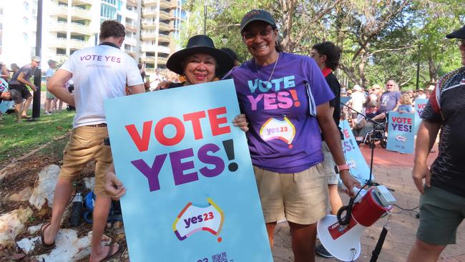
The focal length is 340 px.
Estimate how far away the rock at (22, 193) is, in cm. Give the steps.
Endpoints: (9, 200), (32, 188)
Physical size ≈ 27.4 cm
Size in pixels = √((32 − 9)² + (200 − 188)²) = 26 px
Depth = focal length × physical size / size in pixels = 340 × 27.4 / 26 = 358.3 cm
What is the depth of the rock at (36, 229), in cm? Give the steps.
Endpoints: (27, 229), (43, 225)
Physical size ≈ 15.4 cm
Size in pixels = √((43 − 27)² + (229 − 225)²) = 16 px
Depth = focal length × physical size / size in pixels = 340 × 15.4 / 16 = 327.2 cm
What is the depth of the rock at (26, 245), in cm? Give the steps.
Endpoints: (19, 248), (40, 237)
Physical size ≈ 20.7 cm
Size in pixels = √((40 − 19)² + (248 − 237)²) = 24 px
Depth = focal length × physical size / size in pixels = 340 × 20.7 / 24 = 293.2 cm
